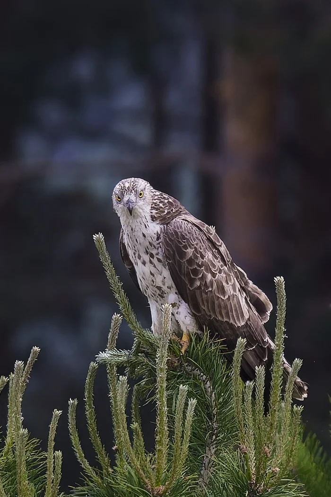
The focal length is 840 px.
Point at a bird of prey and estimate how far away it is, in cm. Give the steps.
Pixel: (192, 275)
Edges: (115, 187), (301, 398)
Span in pixels = √((301 - 115)² + (398 - 187)²) = 281 px
Physical span ≈ 57.8 cm
Depth = focal length · physical span / span in pixels = 840 · 57.8 / 281 = 172.8 cm
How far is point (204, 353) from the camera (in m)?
1.50
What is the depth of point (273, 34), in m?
2.35
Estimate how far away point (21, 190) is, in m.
2.41
